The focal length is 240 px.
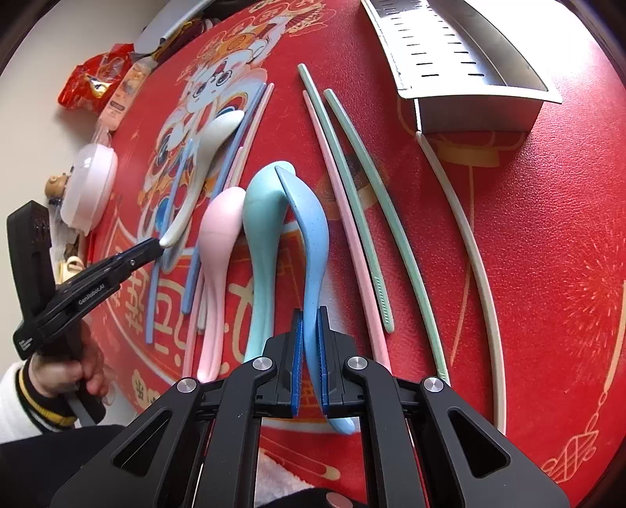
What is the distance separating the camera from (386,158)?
0.423ft

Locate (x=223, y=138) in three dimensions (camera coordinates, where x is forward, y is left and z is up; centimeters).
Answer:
(18.4, 7.4, 10.6)

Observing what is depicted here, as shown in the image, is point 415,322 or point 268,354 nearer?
point 268,354

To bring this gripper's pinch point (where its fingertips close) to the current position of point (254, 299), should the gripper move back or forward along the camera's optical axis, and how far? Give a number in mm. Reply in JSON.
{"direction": "forward", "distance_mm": 19}

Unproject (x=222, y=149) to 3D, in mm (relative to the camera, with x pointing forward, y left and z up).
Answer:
(197, 80, 102)

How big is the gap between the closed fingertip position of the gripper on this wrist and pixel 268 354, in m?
0.046

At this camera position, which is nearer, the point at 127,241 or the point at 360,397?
the point at 360,397

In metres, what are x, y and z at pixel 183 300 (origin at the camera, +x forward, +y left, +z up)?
(0.183, 0.105, -0.034)

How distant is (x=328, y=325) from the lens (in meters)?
0.102

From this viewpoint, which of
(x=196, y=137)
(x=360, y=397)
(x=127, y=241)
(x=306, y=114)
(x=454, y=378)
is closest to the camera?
(x=360, y=397)

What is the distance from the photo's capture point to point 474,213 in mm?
103

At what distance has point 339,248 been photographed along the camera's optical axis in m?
0.135

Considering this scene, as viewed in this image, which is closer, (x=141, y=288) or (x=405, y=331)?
(x=405, y=331)

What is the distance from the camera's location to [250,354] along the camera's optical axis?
14.2 centimetres

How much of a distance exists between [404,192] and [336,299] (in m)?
0.071

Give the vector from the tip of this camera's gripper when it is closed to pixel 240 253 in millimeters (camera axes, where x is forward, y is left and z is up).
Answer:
(38, 49, 41)

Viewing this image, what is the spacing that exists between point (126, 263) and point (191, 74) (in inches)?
14.24

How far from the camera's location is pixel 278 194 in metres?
0.138

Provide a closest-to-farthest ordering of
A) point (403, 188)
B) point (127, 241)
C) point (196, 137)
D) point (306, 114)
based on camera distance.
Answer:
point (403, 188) → point (306, 114) → point (196, 137) → point (127, 241)

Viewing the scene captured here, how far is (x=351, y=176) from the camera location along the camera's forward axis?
0.448 ft

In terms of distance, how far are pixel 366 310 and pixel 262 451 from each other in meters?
0.136

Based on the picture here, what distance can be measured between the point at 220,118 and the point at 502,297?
25.2 centimetres

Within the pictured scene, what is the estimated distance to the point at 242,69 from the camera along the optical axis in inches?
8.58

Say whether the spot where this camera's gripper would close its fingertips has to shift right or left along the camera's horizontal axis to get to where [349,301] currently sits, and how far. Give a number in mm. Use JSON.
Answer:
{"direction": "right", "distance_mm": 21}

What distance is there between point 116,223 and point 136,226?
108mm

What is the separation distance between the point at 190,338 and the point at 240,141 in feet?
0.568

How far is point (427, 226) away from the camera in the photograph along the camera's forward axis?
114mm
